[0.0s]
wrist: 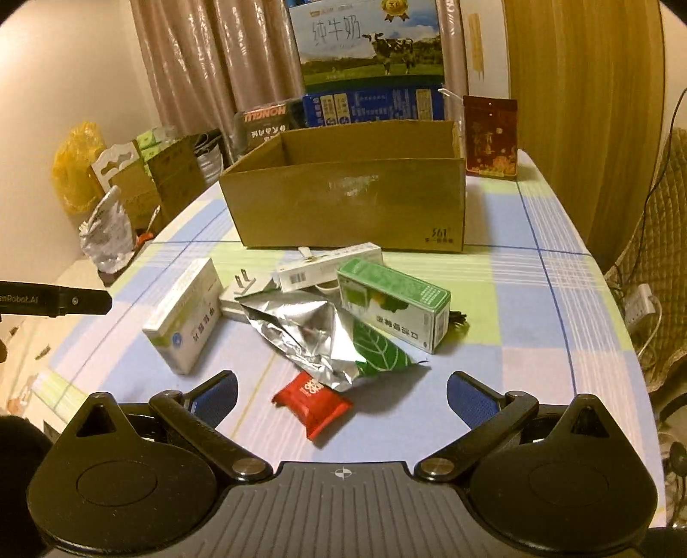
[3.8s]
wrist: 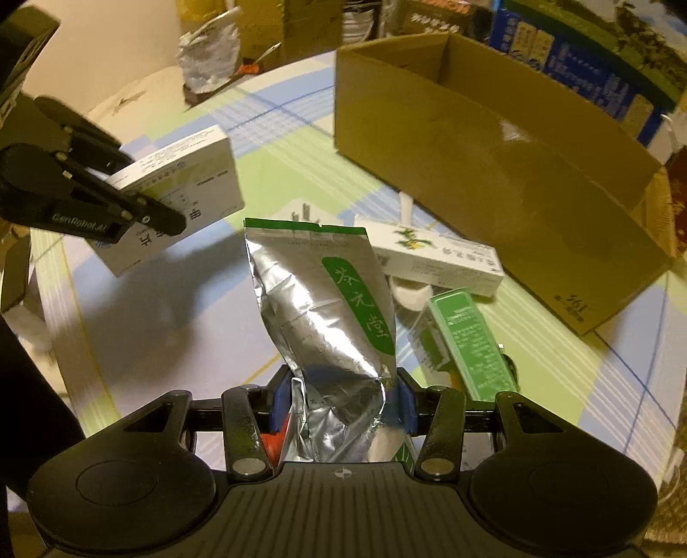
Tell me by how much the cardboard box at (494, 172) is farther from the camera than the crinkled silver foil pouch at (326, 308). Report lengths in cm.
9
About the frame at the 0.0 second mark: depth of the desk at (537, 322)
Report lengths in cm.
30
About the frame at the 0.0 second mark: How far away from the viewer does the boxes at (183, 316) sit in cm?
31
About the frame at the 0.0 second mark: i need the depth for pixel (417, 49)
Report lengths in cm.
44
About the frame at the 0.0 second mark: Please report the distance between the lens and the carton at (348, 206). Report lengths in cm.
40
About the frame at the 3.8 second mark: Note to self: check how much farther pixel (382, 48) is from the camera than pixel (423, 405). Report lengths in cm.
18
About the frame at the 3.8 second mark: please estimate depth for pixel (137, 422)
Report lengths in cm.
6
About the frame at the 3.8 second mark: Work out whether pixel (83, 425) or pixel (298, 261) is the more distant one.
pixel (83, 425)
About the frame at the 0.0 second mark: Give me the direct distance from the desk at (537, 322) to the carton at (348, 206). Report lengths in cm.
27
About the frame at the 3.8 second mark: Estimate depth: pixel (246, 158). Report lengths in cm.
34
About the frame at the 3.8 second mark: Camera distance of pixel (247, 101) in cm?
42
